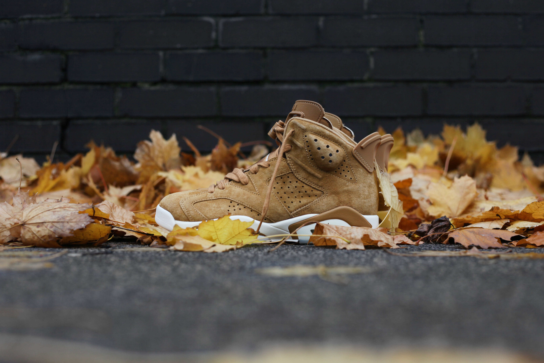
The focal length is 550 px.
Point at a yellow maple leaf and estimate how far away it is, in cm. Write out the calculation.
Position in the image: (227, 230)
Endpoints: (198, 229), (256, 235)
Size in the image = sqrt((256 - 198)**2 + (235 - 229)**2) = 58 px
Physical size ~ 6.8 cm
Depth = focal length * physical size / size in the image = 550 * 6.8 / 58 = 64.5 cm
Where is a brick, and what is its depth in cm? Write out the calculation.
Position in the image: (219, 129)
Endpoints: (168, 133), (269, 129)
Size in the image = sqrt((269 - 168)**2 + (133 - 129)**2) = 101 px
Physical size ~ 22.4 cm
Depth = focal length * physical size / size in the image = 550 * 22.4 / 101 = 122.0 cm
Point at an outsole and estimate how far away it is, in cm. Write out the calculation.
Position in the image: (266, 227)
Endpoints: (155, 220), (377, 227)
Size in the image = sqrt((377 - 155)**2 + (227 - 220)**2) = 222 px
Physical size ~ 28.9 cm
Depth = focal length * physical size / size in the image = 550 * 28.9 / 222 = 71.6 cm
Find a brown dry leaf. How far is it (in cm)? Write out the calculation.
Position in the image: (351, 237)
Endpoints: (312, 234), (393, 240)
Size in the image = sqrt((393 - 312)**2 + (240 - 234)**2) = 81 px
Physical size ~ 9.6 cm
Depth = focal length * physical size / size in the image = 550 * 9.6 / 81 = 65.2 cm
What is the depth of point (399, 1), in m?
1.189
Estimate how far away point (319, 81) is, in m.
1.213
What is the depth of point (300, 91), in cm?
121.1
